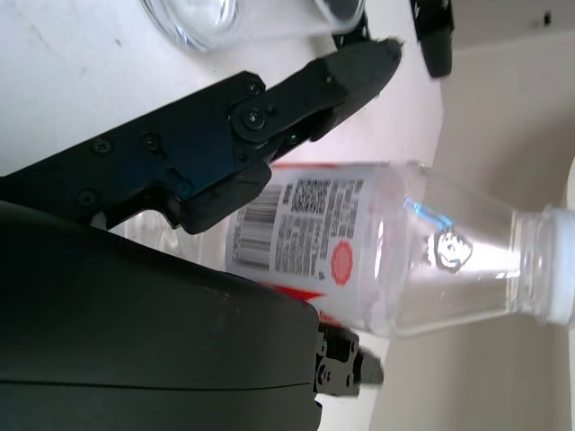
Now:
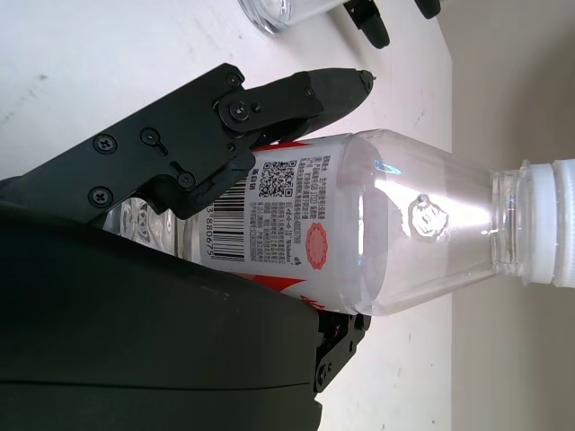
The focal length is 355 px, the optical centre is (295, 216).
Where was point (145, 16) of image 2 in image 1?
out of view
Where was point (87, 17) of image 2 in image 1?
out of view
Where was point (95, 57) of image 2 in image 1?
out of view
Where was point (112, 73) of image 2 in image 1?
out of view
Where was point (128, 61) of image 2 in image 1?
out of view
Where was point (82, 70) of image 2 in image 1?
out of view
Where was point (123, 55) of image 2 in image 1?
out of view
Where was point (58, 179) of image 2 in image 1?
on the gripper
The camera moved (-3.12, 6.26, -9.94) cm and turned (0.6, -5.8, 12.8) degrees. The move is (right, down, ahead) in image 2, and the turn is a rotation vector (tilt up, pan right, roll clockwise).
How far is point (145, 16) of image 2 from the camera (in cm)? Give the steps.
In image 1: out of view, so can't triangulate
Estimated depth ≈ 18.7 cm
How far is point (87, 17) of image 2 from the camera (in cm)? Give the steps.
In image 1: out of view, so can't triangulate
Estimated depth ≈ 16.1 cm
